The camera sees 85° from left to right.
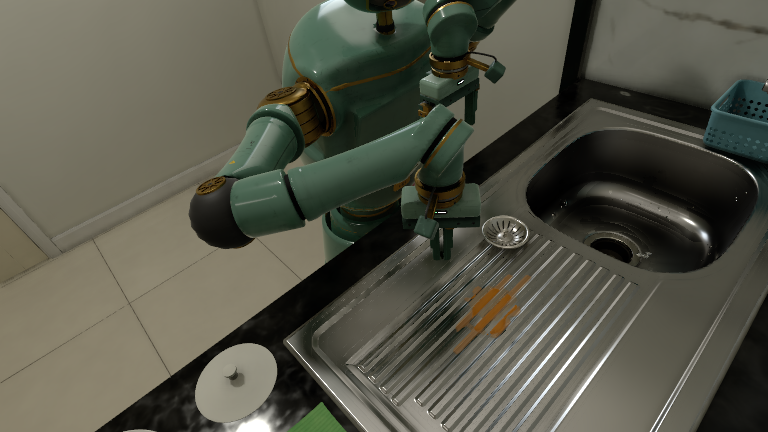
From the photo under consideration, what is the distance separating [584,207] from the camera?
41.22 inches

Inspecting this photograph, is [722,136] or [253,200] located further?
[722,136]

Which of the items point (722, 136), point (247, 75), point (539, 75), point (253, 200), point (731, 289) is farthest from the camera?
point (247, 75)

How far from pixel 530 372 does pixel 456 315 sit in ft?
0.43

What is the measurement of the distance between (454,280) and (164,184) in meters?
2.15

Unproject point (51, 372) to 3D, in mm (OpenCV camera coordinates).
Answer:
(-1297, 611, 1632)

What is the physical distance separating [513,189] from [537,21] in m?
0.61

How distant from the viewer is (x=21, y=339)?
176.7cm

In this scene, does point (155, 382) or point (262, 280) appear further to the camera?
point (262, 280)

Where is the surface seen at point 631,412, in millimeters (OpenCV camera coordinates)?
(306, 243, 517)

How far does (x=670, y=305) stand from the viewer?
24.36 inches

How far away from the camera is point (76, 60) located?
1.85 metres

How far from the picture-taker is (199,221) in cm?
50.5

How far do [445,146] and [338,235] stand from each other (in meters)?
0.81

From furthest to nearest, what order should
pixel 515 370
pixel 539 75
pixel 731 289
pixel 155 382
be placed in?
pixel 155 382 > pixel 539 75 > pixel 731 289 > pixel 515 370

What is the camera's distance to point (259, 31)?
2.35m

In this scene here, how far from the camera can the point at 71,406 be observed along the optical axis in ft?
4.97

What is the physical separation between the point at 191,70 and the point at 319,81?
5.769 feet

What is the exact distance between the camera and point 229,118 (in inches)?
96.58

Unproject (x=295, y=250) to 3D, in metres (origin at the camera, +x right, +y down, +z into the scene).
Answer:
(-0.418, 0.163, 1.975)

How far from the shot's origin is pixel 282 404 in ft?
1.87

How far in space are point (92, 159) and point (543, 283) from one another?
2.22 m

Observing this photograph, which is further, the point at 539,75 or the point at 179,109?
the point at 179,109
